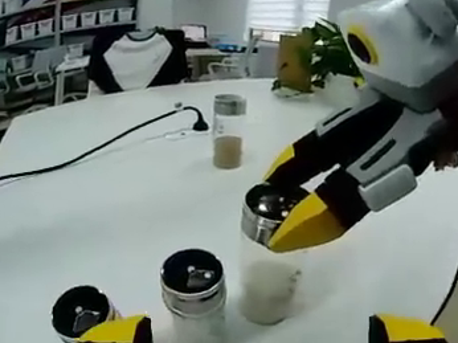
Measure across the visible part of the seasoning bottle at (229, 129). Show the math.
Physical size: about 12.8 cm
Edges: (229, 94), (229, 168)
Apparent size = 168 - 94 = 74 px
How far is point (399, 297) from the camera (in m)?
0.274
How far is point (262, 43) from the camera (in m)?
2.617
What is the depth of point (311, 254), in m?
0.324
